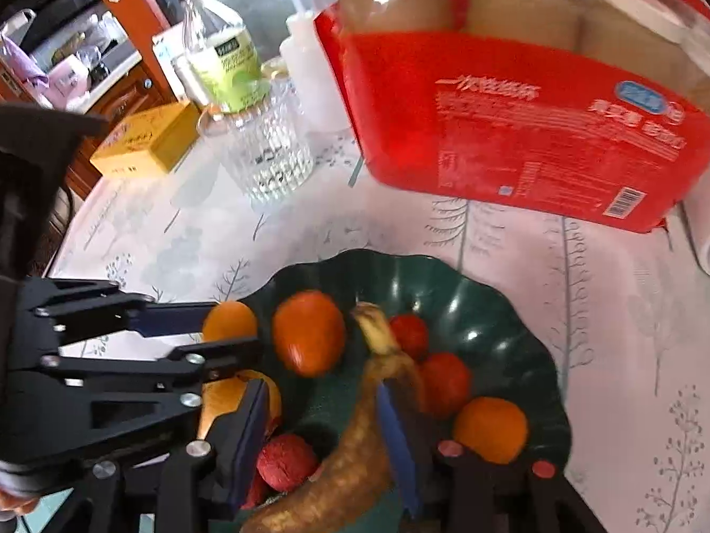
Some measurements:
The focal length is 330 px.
- the large orange span across: 3.9 cm.
- direct distance the large orange at column 308, row 332–the banana at column 347, row 468: 7.0 cm.
- closer: the large orange or the banana: The banana.
